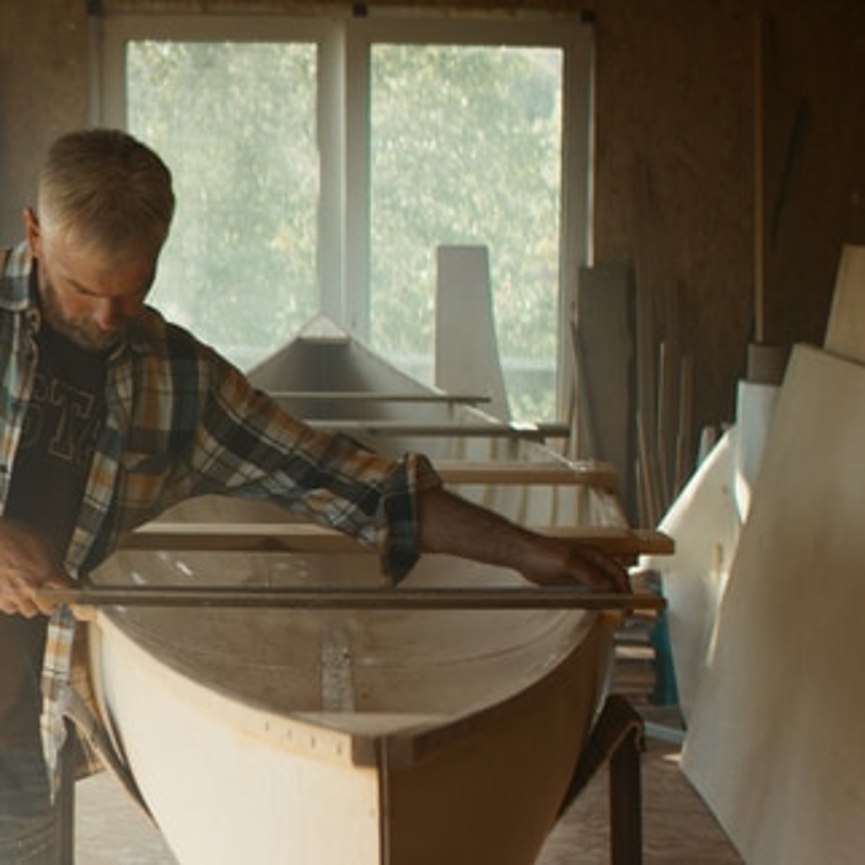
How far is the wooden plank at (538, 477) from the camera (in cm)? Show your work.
Edges: (435, 471), (619, 477)
True span: about 35.6 cm
Apparent span = sqrt((619 - 435)^2 + (477 - 471)^2) = 184 px
Focal length: about 2270 px
Depth = focal length * true span / apparent span = 2270 * 35.6 / 184 = 439.2 cm
